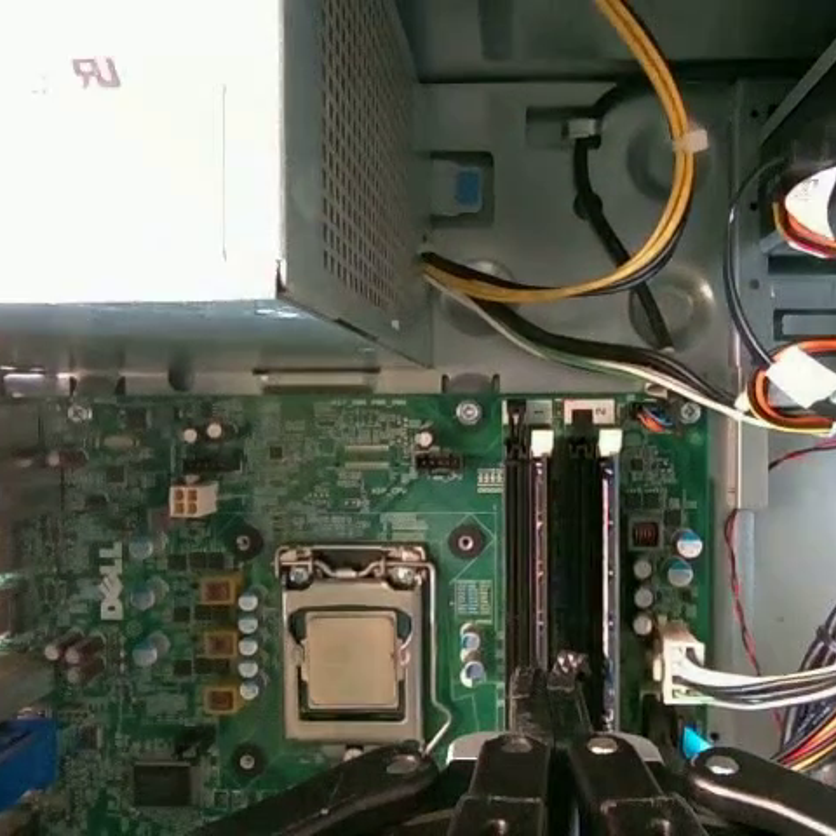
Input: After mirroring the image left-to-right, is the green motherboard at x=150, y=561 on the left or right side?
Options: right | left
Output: right
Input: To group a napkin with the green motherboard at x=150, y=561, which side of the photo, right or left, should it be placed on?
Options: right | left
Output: left
